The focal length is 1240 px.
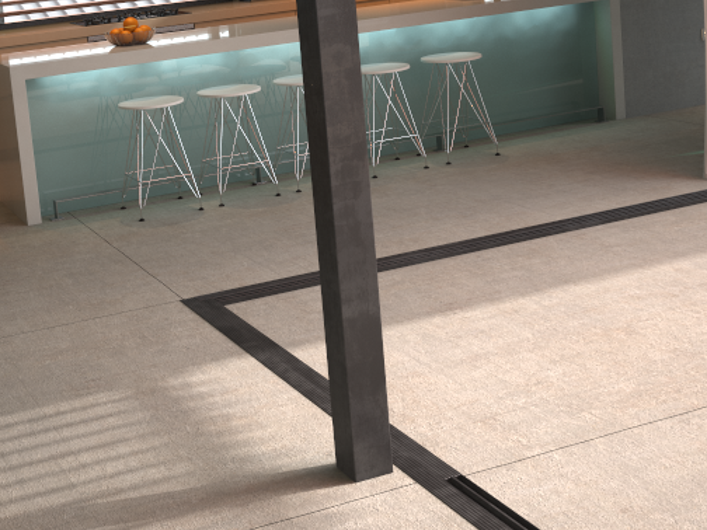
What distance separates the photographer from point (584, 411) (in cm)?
409

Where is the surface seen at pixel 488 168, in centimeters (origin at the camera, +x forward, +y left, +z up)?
(739, -79, 57)

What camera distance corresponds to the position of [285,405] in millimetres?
4211

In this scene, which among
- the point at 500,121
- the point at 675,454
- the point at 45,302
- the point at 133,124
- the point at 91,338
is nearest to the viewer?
the point at 675,454

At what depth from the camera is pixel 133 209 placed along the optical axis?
703cm

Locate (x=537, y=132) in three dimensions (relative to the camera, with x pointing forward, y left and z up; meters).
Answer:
(8.34, -1.21, 0.88)

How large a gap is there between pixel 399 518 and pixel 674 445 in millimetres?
904

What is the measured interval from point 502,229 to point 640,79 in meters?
2.94

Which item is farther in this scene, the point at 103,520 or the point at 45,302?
the point at 45,302

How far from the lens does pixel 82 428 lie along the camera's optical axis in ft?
13.5

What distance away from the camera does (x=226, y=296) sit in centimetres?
538

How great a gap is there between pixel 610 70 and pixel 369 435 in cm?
541

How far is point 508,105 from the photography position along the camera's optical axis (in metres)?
8.32

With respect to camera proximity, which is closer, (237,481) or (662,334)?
(237,481)

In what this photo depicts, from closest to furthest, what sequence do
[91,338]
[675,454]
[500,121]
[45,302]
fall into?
[675,454] → [91,338] → [45,302] → [500,121]

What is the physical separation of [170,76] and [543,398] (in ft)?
12.3

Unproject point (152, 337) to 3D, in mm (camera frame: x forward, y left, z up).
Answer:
(4936, 795, -286)

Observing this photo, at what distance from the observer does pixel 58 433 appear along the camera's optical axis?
409 cm

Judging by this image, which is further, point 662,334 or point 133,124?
point 133,124

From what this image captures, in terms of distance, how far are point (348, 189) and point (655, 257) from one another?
2.53 m

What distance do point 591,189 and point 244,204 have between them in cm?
187

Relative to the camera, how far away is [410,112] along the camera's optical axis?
7449 mm

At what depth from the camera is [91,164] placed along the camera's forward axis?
709 cm
